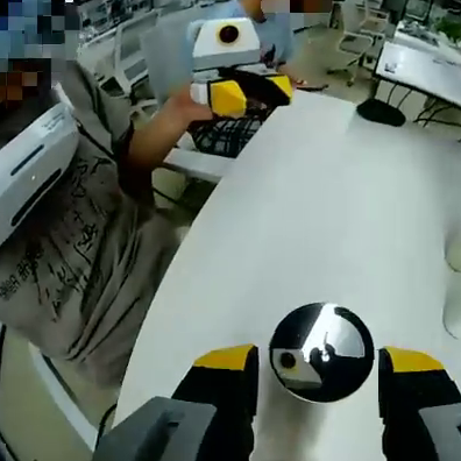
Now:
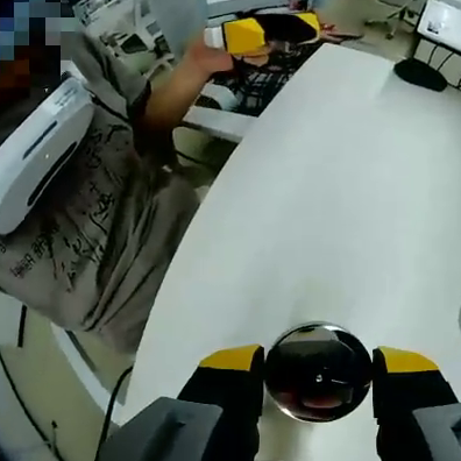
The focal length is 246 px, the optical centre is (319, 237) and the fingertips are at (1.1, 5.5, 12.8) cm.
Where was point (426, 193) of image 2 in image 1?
[396, 215]
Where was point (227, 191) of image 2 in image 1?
[212, 221]
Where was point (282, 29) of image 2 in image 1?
[259, 90]
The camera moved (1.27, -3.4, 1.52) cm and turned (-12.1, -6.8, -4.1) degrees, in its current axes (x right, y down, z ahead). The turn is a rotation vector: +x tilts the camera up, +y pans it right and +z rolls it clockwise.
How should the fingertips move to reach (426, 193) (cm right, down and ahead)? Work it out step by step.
Match in image 1: (396, 215)
Lens distortion: too large to triangulate
Estimated depth ≈ 28.5 cm
Right of the camera ≈ 13.4 cm
Down from the camera ≈ -5.5 cm
From the fingertips = (right, down, depth) - fingertips = (13.4, -5.5, 28.5) - (1.1, 5.5, 12.8) = (12.3, -11.0, 15.7) cm
Between the fingers? no
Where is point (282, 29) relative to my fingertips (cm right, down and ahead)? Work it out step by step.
Match in image 1: (259, 90)
Lens distortion: too large to triangulate
Estimated depth ≈ 15.0 cm
Right of the camera ≈ -3.2 cm
Down from the camera ≈ -17.5 cm
From the fingertips = (right, down, depth) - fingertips = (-3.2, -17.5, 15.0) - (1.1, 5.5, 12.8) = (-4.3, -23.0, 2.2) cm
Between the fingers? no
